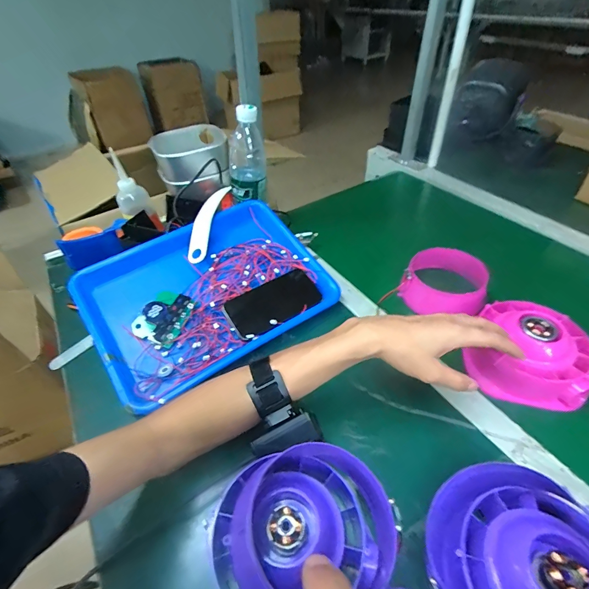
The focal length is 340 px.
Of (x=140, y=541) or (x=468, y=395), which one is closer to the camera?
(x=140, y=541)

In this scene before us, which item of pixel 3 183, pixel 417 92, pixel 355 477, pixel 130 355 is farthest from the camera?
pixel 3 183

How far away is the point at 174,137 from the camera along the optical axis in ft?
2.325

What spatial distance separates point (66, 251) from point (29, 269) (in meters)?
1.080

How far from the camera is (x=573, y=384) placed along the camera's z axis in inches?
15.44

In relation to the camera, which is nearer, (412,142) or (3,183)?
(412,142)

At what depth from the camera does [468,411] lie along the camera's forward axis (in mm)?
399

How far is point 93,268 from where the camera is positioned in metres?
0.509

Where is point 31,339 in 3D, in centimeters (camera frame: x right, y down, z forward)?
(-91.1, 15.7, 118.9)

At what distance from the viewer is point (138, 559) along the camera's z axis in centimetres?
31.9

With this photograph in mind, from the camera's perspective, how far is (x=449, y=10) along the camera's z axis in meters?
0.694

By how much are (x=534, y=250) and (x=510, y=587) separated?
772 millimetres

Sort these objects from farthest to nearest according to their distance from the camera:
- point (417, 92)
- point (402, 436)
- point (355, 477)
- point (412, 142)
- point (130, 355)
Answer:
point (412, 142) → point (417, 92) → point (130, 355) → point (402, 436) → point (355, 477)

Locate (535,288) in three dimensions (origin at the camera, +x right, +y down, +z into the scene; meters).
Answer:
(0.583, -0.014, 0.830)

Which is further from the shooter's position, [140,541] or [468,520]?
[140,541]

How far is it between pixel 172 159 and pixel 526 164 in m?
0.808

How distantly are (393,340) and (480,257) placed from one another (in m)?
0.713

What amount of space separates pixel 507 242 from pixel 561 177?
0.172 metres

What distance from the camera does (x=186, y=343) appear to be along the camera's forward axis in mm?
478

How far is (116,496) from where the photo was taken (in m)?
0.298

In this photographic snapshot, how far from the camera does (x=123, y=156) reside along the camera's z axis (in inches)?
42.00

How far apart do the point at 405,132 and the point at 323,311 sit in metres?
0.603

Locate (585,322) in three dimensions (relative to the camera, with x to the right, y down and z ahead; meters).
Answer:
(0.620, 0.060, 0.731)
